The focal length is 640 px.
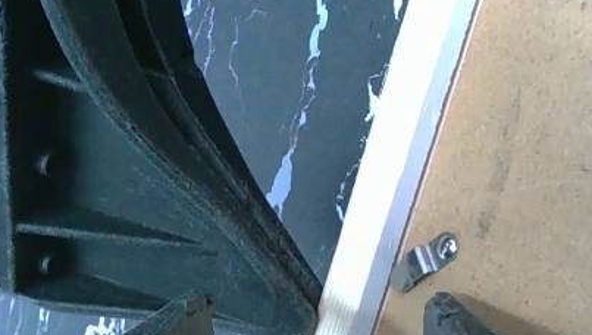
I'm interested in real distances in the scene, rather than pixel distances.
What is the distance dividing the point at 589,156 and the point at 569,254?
0.02m

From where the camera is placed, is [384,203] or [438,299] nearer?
[438,299]

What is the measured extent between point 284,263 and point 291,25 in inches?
4.09

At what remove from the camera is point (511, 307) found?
135 mm

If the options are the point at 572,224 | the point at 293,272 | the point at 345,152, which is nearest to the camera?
the point at 572,224

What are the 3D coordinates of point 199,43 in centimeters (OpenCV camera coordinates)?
(-4.3, -5.5, 29.6)

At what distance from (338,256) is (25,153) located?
0.269 feet

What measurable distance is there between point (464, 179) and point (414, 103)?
2.4cm

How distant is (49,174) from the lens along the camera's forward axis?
0.16 m

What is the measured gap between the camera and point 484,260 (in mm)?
143

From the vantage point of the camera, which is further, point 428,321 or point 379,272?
point 379,272

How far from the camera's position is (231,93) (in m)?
0.27

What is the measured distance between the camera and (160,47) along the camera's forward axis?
6.52 inches

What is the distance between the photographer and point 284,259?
0.553 ft

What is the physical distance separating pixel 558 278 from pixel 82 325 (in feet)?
1.01

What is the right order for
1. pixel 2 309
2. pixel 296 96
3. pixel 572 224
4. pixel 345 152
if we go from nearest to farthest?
pixel 572 224 → pixel 345 152 → pixel 296 96 → pixel 2 309

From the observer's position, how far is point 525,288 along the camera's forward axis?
0.13 metres

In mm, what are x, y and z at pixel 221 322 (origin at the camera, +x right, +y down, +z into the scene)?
(-20, 42, 170)

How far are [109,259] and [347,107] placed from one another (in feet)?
0.28

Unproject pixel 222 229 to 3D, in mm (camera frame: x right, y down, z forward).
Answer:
(-18, 16, 157)

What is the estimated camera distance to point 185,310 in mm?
127

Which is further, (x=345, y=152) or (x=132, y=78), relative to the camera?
(x=345, y=152)

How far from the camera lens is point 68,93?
0.15m
